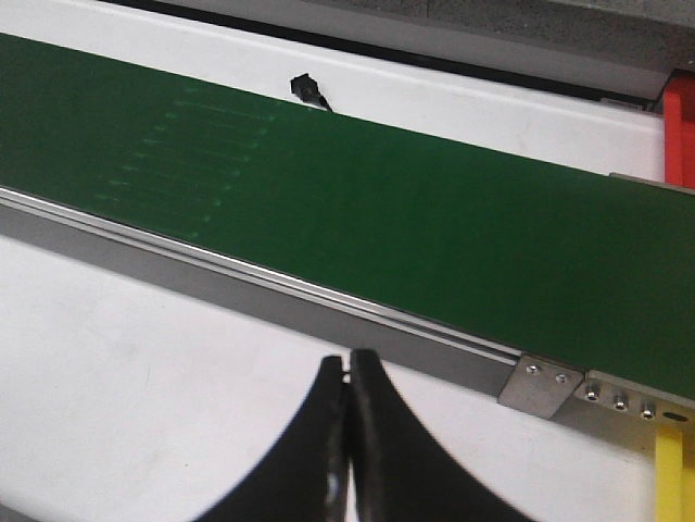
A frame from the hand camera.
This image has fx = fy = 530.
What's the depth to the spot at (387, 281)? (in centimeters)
approximately 31.9 cm
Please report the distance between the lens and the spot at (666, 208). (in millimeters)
approximately 351 mm
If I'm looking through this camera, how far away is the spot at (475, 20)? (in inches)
approximately 19.2 in
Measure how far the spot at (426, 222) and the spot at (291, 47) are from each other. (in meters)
approximately 0.326 m
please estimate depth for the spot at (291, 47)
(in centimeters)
approximately 57.9 cm
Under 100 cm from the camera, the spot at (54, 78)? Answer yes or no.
yes
